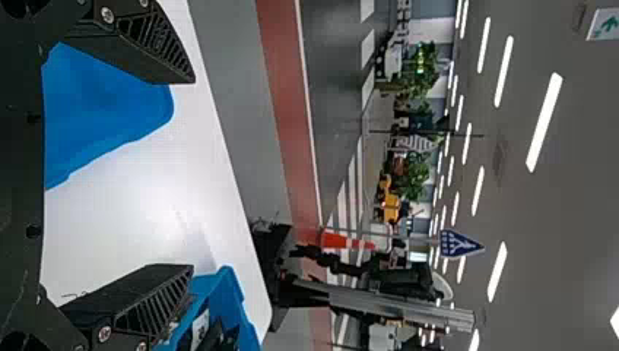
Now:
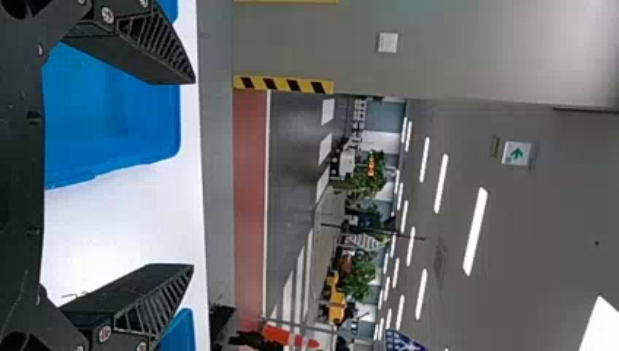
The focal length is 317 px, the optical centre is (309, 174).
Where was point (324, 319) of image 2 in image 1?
[380, 220]
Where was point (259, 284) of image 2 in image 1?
[312, 197]
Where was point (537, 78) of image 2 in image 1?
out of view
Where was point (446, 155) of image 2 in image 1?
[510, 38]
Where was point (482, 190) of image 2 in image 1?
[555, 77]
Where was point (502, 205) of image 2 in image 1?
[581, 91]
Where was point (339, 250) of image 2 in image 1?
[390, 154]
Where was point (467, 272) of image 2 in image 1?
[531, 168]
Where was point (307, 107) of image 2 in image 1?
[342, 2]
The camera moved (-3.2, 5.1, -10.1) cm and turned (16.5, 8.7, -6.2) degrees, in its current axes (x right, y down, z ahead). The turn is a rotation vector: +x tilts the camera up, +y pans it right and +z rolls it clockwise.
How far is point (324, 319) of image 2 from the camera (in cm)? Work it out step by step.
Match in image 1: (380, 220)
Lens distortion: small
Corrected for the turn = (380, 220) rotated by (-16.5, -8.7, 6.2) degrees = (324, 324)
Shift in y = 324 − 319 = 5 px, too small to triangulate
Estimated depth ≈ 954.1 cm
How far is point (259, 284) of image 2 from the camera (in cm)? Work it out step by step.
Match in image 1: (312, 197)
Lens distortion: small
Corrected for the turn = (312, 197) rotated by (-16.5, -8.7, 6.2) degrees = (254, 292)
Shift in y = 292 − 284 = 8 px, too small to triangulate
Estimated depth ≈ 385.7 cm
